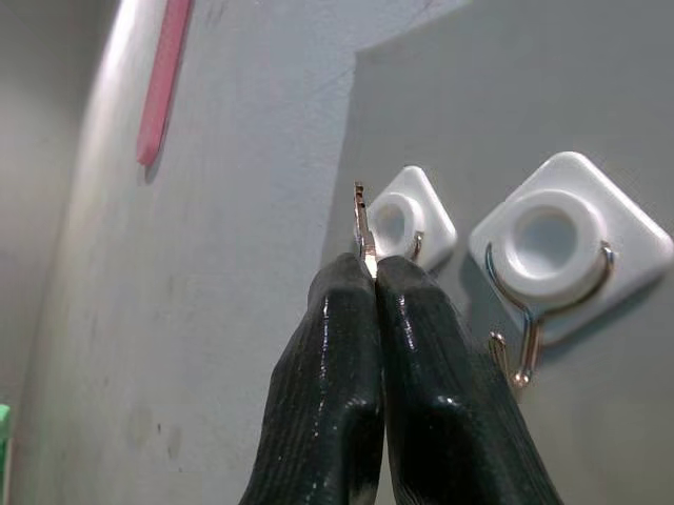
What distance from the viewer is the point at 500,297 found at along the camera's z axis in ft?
0.41

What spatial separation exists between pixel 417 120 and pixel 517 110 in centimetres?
4.5

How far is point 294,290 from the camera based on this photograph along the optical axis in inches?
8.74

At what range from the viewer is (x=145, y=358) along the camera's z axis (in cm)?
41.9

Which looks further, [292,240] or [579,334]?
[292,240]

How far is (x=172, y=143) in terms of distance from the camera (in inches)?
19.10

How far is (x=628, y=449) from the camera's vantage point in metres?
0.10

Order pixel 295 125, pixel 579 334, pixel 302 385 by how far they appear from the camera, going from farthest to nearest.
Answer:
pixel 295 125 > pixel 579 334 > pixel 302 385

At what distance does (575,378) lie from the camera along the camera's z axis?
0.10m

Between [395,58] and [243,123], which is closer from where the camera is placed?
[395,58]

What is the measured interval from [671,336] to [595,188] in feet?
0.13

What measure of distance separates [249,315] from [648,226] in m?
0.21

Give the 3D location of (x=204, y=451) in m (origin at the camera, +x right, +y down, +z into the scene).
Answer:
(-0.083, 0.128, 0.271)

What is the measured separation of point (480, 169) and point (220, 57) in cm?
34.2

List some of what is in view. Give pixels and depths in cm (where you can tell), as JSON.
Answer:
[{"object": "metal key ring", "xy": [363, 223]}, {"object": "pink strip", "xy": [163, 74], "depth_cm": 53.0}]

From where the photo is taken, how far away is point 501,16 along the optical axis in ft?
0.48

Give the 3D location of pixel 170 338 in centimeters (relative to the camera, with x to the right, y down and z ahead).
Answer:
(-14.4, 7.7, 37.1)

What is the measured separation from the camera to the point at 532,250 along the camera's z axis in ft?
0.39
